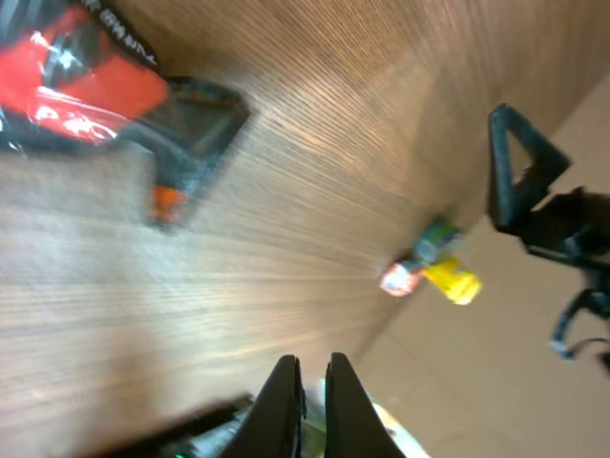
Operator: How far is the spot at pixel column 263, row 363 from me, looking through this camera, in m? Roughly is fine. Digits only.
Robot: 0.52
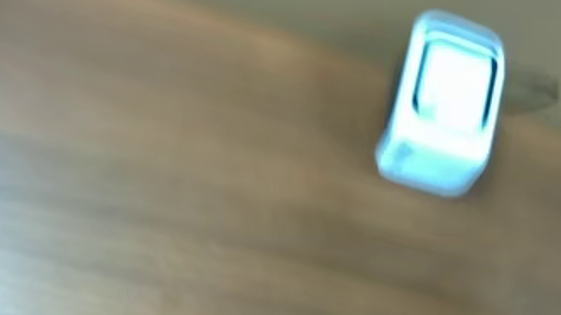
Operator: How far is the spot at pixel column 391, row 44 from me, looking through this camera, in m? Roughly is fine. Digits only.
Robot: 0.56
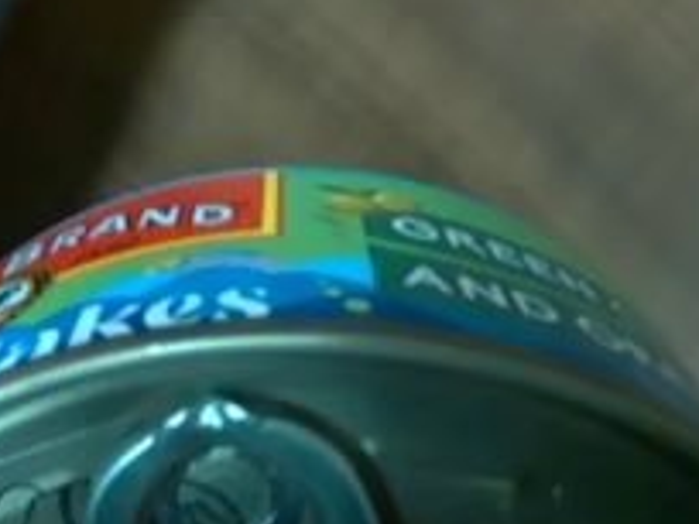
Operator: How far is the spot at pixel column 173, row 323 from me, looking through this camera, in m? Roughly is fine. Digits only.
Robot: 0.07
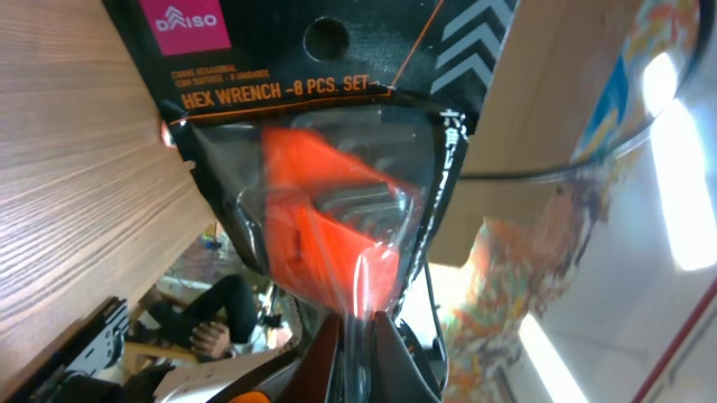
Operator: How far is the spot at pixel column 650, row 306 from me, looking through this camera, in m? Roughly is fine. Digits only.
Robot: 2.10
